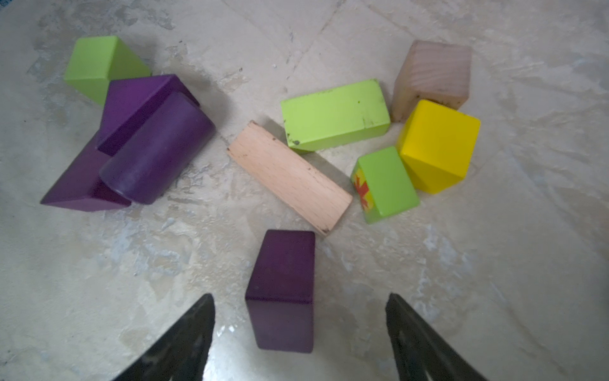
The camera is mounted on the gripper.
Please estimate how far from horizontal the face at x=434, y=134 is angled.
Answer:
3 degrees.
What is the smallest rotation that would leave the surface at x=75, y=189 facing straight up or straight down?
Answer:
17 degrees.
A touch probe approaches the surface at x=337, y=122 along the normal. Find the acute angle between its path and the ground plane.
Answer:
89 degrees.
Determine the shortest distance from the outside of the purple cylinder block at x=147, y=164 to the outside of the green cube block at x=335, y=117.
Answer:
4 centimeters.
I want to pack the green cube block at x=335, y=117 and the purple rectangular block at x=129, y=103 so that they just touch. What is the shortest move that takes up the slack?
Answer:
5 centimeters.
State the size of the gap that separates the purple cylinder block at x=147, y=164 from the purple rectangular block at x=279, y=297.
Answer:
6 centimeters.
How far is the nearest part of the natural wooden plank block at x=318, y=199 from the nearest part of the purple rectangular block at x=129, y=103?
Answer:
3 centimeters.
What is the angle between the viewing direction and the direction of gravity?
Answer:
15 degrees.
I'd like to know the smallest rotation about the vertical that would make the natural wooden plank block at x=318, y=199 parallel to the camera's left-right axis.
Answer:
38 degrees.
